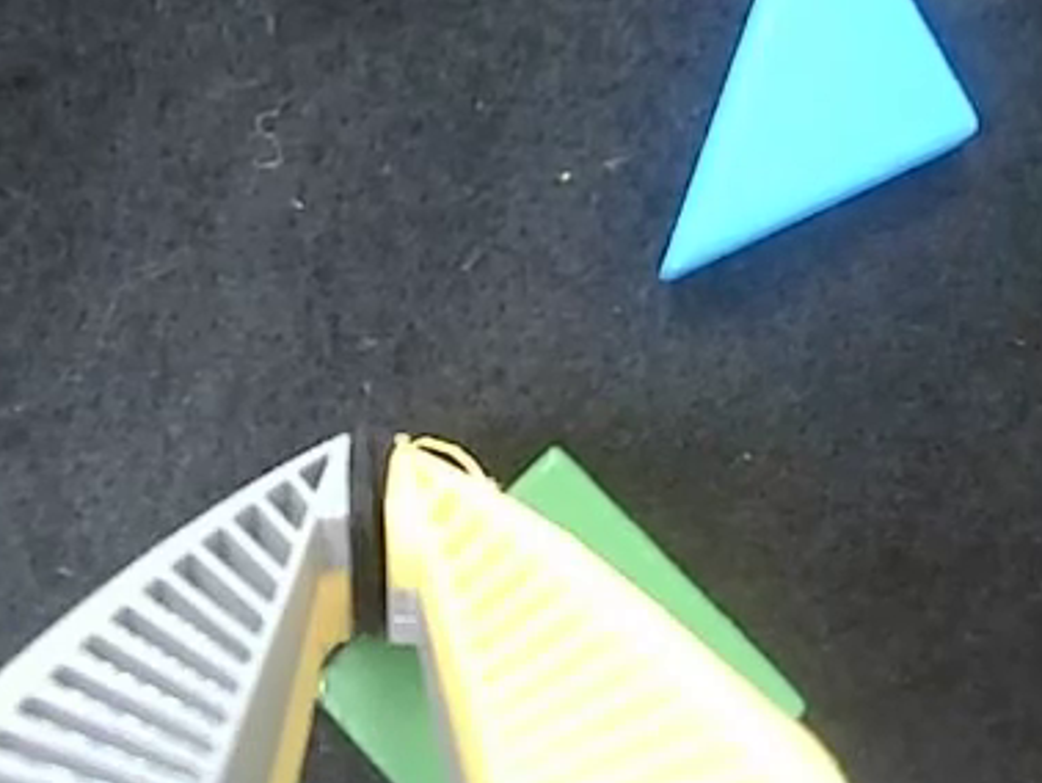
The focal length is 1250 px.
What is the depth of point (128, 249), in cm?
13.7
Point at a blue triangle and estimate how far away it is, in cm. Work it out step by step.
Location: (842, 95)
Edges: (733, 57), (967, 140)
Apparent size = sqrt((967 - 733)^2 + (140 - 57)^2) = 248 px
Actual size: about 2.4 cm
Distance from the camera = focal length * actual size / apparent size = 1250 * 2.4 / 248 = 12.1 cm
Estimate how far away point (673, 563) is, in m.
0.13
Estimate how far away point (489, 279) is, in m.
0.13
